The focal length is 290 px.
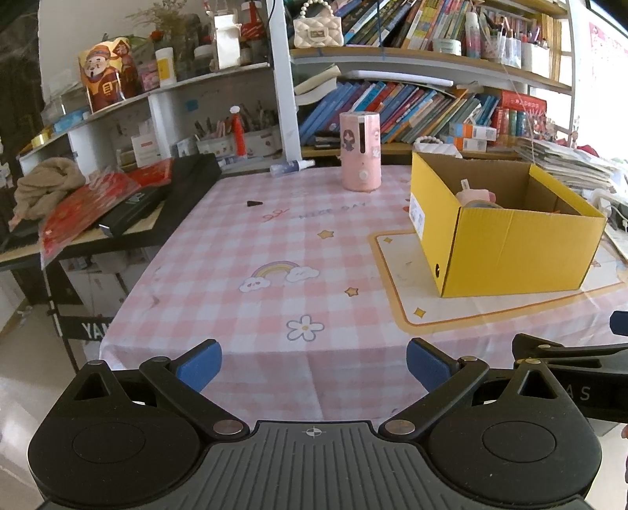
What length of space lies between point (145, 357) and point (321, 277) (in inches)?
9.55

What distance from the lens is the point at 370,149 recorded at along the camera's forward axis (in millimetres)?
538

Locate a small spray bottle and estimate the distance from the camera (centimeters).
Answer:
[292,167], 70.8 centimeters

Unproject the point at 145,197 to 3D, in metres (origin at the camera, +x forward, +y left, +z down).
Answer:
(0.557, 0.375, -0.161)

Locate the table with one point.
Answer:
[274,243]

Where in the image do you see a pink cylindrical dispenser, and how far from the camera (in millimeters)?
[360,151], 537 millimeters

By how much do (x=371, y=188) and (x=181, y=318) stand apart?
17.47 inches

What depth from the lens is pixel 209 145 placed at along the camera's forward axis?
2.809 feet

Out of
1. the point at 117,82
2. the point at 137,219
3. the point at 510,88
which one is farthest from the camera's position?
the point at 510,88

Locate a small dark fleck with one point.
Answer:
(254,203)

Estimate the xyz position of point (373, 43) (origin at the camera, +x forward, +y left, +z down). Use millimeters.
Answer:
(600, -155, -608)

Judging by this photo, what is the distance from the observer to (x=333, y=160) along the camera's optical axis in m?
0.768

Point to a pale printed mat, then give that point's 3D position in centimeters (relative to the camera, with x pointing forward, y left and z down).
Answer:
(400, 274), at (36.3, -10.8, 0.5)

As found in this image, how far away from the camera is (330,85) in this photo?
2.176 feet

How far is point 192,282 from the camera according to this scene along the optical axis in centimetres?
38.7

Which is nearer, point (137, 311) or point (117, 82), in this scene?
point (137, 311)

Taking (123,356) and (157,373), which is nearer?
(157,373)

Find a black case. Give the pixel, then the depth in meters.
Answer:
[156,192], 0.581 meters

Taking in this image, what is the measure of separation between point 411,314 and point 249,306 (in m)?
0.185

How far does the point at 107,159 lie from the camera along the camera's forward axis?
0.920m

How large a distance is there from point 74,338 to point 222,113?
1085mm

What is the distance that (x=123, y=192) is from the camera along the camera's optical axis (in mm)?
619

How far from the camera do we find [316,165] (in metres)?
0.770
